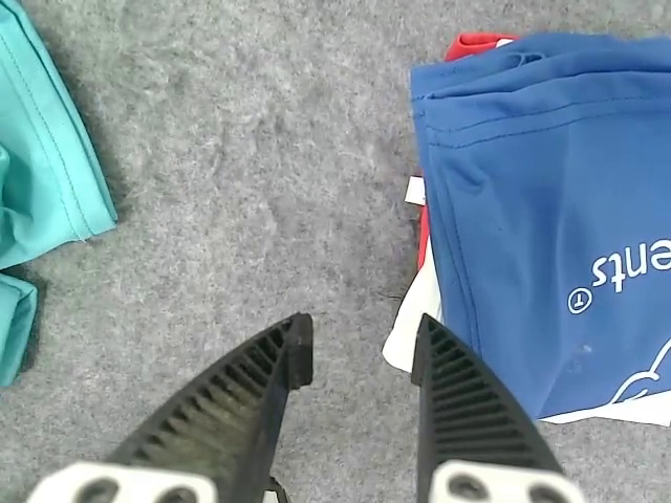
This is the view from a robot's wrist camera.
(1) 400 millimetres — is the blue shirt at (544,210) closer than that to the camera? Answer yes or no.
Solution: yes
(2) 470 millimetres — is the white shirt at (403,334) closer than that to the camera? Answer yes or no.
Solution: yes
(3) 100 millimetres — is the point at (211,109) closer than that to the camera? Answer yes or no.
Solution: no
(4) 500 millimetres — is the point at (543,375) closer than that to the camera? Answer yes or no.
Solution: yes
(5) 200 millimetres — is the point at (499,447) closer than that to the camera? Answer yes or no.
Solution: yes
